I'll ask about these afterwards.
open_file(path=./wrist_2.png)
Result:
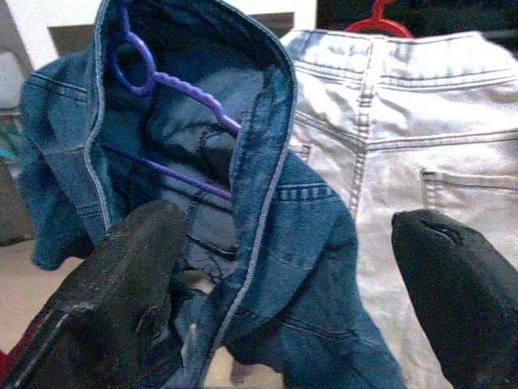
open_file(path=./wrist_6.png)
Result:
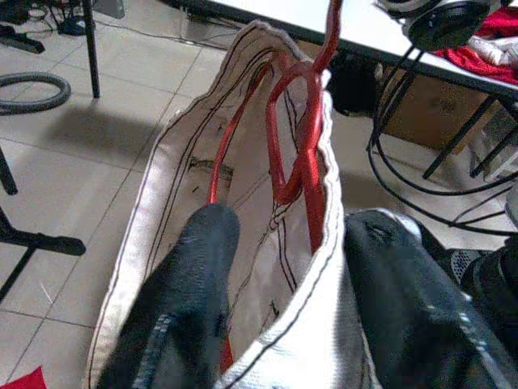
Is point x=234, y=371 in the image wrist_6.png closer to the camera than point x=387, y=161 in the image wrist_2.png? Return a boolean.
true
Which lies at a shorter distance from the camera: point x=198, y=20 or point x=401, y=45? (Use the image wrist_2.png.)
point x=198, y=20
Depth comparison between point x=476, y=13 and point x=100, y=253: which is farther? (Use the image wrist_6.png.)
point x=100, y=253
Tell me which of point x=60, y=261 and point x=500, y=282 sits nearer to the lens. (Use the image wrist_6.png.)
point x=500, y=282
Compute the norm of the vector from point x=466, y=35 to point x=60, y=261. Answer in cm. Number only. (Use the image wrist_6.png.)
94.2
